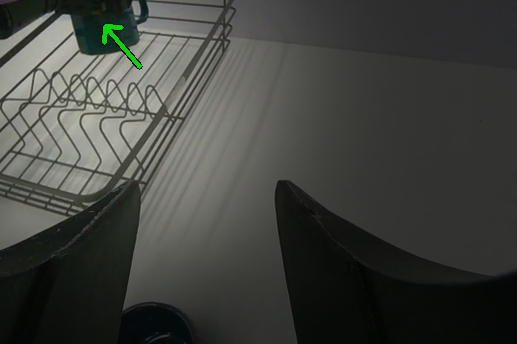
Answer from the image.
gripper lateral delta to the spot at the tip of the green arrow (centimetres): 13.3 left
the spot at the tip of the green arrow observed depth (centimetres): 47.0
